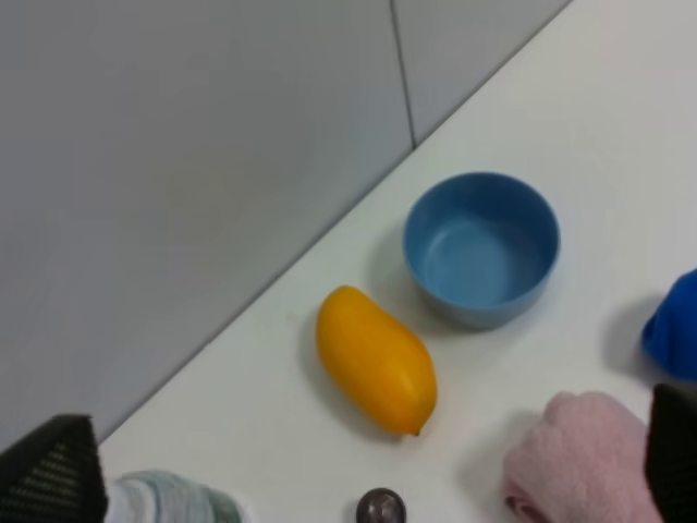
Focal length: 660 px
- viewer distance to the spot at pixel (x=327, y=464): 47.4 centimetres.
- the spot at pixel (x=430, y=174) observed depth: 58.1 centimetres.
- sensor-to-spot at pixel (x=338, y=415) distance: 48.9 centimetres.
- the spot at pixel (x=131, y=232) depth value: 41.9 centimetres.
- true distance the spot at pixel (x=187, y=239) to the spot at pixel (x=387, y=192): 19.4 centimetres.
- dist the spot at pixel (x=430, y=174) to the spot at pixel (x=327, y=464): 26.0 centimetres.
